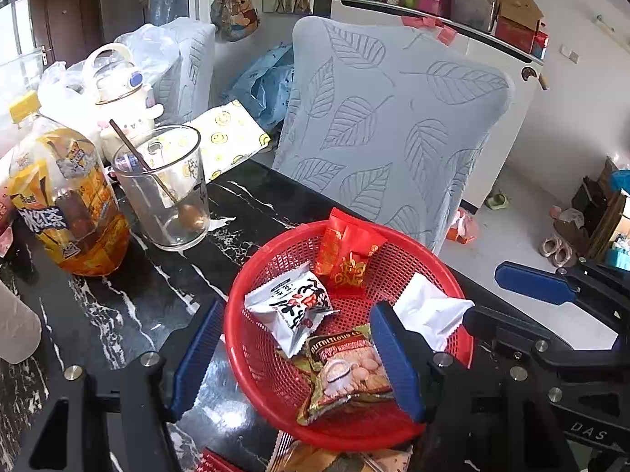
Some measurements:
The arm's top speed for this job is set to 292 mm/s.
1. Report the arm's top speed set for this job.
292 mm/s
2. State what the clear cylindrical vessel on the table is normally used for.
Holding drinks
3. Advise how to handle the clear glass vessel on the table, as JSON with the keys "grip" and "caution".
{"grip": "gentle, around the sides", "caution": "keep upright and avoid knocking it, as it may break"}
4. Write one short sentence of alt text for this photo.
Robot grippers reach toward a red basket of packaged snacks on a black marbled table.
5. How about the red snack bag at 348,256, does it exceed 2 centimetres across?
Yes
